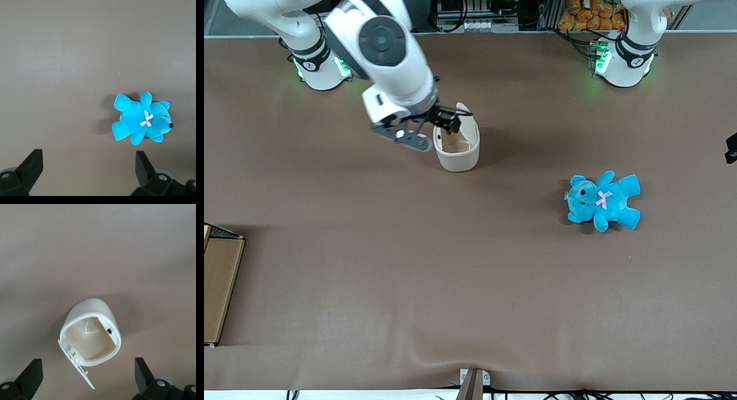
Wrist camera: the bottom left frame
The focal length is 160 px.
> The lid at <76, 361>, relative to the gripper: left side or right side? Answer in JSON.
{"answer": "left"}
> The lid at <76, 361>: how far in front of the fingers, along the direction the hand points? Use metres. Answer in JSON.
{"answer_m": 0.201}
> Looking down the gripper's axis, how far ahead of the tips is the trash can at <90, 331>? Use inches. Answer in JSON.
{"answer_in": 11.3}
